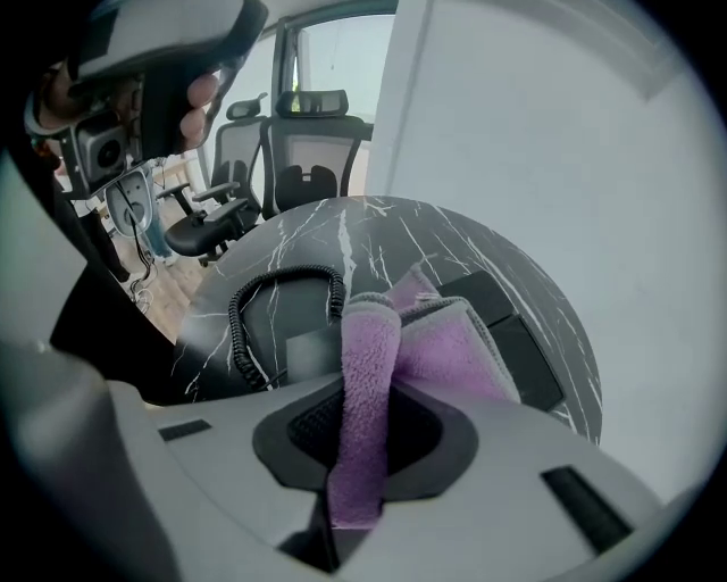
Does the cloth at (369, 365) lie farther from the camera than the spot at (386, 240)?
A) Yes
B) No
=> B
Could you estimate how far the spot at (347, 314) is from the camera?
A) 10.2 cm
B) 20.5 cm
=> A
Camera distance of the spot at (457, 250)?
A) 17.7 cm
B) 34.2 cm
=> B
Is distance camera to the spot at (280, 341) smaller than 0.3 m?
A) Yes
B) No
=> A
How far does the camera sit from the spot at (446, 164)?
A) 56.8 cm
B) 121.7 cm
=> A
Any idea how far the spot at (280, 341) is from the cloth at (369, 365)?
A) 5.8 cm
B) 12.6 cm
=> B
